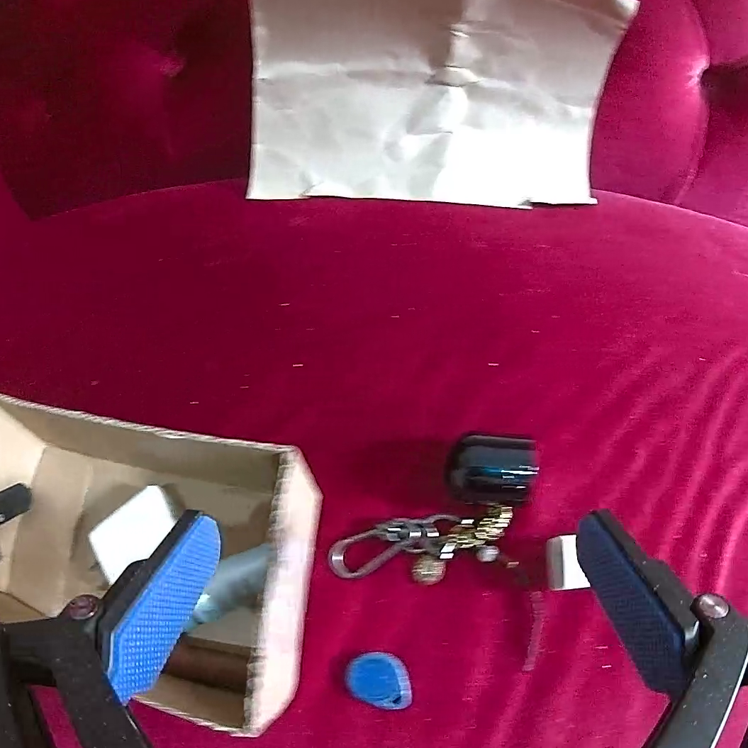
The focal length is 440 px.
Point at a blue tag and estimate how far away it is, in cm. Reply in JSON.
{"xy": [378, 680], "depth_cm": 17.3}
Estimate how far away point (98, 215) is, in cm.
35.5
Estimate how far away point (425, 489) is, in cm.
22.5
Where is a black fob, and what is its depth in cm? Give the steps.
Location: (490, 467)
Endpoints: (446, 469), (538, 470)
Span in the image = √((538 − 446)² + (470 − 469)²) = 92 px
Real span ≈ 4.4 cm
Distance from the camera = focal length × real span ÷ span in the image = 440 × 4.4 ÷ 92 = 21.0 cm
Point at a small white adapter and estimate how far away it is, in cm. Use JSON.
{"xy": [565, 563], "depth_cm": 18.5}
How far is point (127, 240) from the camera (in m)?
0.33
